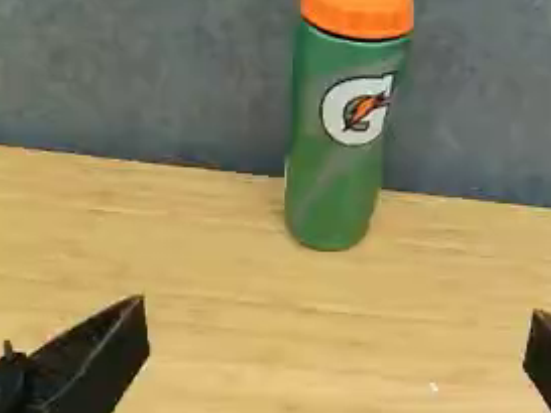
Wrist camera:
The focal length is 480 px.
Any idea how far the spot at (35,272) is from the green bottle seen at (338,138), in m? Somewhere around 0.248 metres.
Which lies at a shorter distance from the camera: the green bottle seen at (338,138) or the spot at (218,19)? The green bottle seen at (338,138) sits closer.
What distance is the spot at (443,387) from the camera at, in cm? It's about 31.5 centimetres away.
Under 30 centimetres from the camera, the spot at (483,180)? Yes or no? No.
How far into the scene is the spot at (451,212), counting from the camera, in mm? Roughly 441 millimetres from the viewpoint.
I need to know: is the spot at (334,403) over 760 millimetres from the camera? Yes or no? No.
